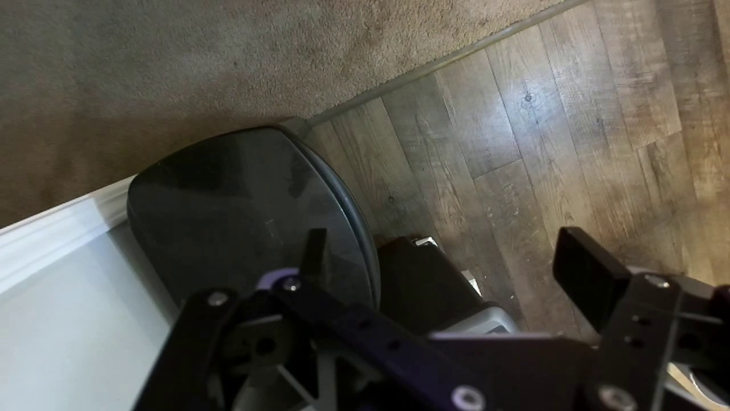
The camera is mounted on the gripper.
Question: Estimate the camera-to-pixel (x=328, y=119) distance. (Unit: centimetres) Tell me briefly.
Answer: That's 121.4 cm.

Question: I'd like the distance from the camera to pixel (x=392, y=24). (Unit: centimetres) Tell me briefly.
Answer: About 114.2 cm from the camera.

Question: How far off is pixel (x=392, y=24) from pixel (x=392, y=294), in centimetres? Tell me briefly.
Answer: Around 72.1 cm, point to point.

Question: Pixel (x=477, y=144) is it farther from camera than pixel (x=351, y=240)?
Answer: yep

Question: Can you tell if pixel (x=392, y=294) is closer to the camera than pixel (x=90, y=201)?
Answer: nope

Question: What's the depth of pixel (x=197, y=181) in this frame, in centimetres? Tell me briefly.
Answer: Pixel (x=197, y=181) sits about 58.2 cm away.

